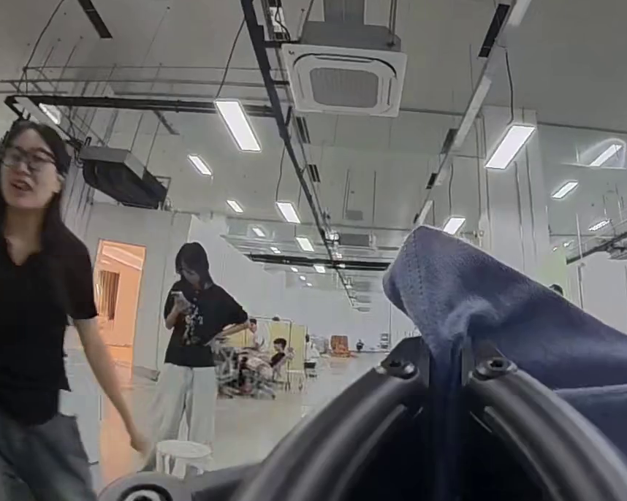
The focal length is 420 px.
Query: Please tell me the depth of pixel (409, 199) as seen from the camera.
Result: About 941 cm
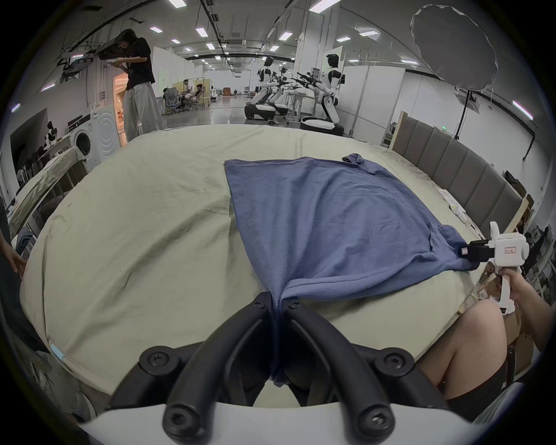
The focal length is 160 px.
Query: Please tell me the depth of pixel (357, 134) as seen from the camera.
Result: About 296 cm
